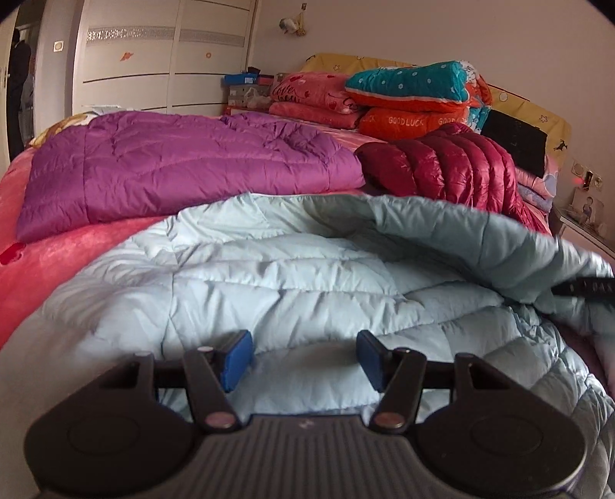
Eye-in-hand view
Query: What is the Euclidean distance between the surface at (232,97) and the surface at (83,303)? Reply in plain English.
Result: Close to 2622 mm.
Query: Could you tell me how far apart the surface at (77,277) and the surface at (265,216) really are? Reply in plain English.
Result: approx 176 mm
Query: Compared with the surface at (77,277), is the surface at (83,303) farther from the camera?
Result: No
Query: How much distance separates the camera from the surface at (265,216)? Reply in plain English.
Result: Close to 268 mm.
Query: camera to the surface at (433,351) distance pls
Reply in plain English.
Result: That's 160 mm.
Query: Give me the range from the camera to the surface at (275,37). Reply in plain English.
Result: 1978 mm, roughly.
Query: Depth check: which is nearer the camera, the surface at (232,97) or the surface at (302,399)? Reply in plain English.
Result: The surface at (302,399).
